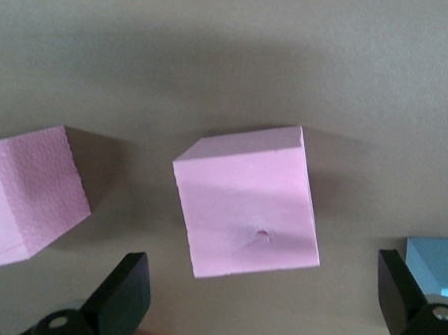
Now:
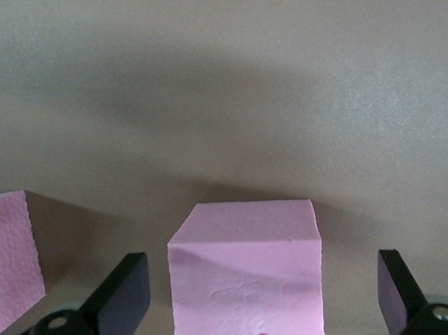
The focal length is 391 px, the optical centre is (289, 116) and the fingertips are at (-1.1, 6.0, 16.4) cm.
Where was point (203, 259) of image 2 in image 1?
[203, 170]
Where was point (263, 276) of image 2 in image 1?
[255, 181]
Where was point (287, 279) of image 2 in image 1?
[277, 182]
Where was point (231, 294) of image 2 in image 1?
[230, 198]
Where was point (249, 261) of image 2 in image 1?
[242, 170]
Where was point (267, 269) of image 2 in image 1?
[258, 175]
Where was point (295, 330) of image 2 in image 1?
[288, 225]
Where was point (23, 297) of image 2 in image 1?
[73, 212]
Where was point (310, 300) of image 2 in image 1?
[299, 199]
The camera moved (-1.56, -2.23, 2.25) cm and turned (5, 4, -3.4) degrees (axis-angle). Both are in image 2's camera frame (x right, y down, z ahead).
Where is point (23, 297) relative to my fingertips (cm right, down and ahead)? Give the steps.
In image 1: (73, 212)
Lens distortion: small
Corrected for the turn = (73, 212) rotated by (-5, -4, 3.4) degrees = (23, 239)
Disparity in y = 239 - 297 = -58 px
Pixels from centre = 239 - 116 = 123 px
Depth = (focal length * move down - pixels from centre * move ahead) / disparity = (391 * (-2.23) - 123 * 2.25) / (-58) = (-871.93 - 276.75) / (-58) = -1148.68 / (-58) = 19.8 cm
Right of the camera: about -13.6 cm
Down from the camera: about 9.3 cm
From the fingertips = (right, down, depth) - fingertips = (-13.6, 9.3, 19.8) - (-1.1, 6.0, 16.4) = (-12.5, 3.3, 3.4) cm
Between the fingers? no
